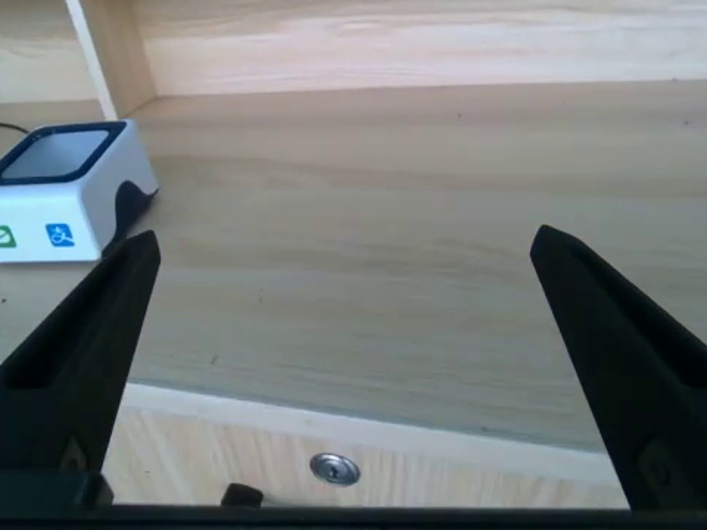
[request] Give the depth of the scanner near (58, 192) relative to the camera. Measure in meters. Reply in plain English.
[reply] The scanner near (58, 192) has a depth from the camera of 0.299 m.
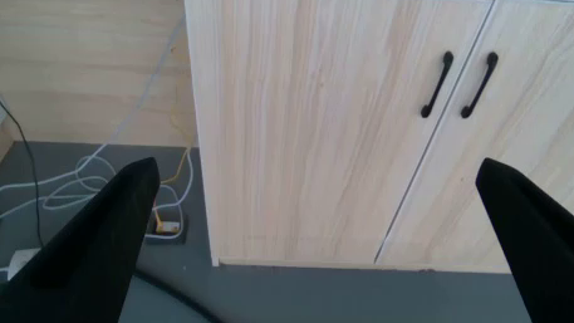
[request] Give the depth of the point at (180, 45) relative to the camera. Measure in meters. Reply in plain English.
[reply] The point at (180, 45) has a depth from the camera of 1.174 m.
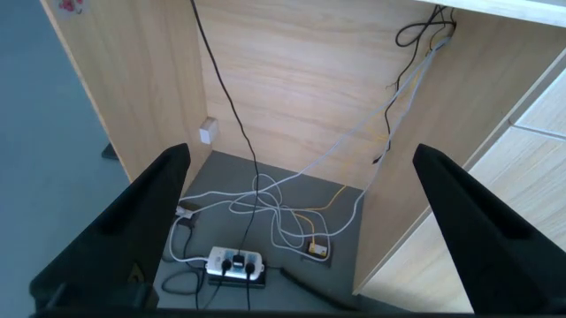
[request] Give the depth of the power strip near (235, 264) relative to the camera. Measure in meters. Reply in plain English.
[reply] The power strip near (235, 264) has a depth from the camera of 0.971 m.
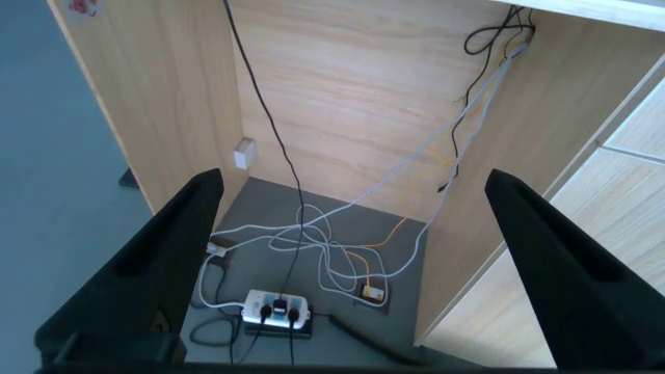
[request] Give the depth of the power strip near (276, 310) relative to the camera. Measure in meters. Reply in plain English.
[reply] The power strip near (276, 310) has a depth from the camera of 0.973 m.
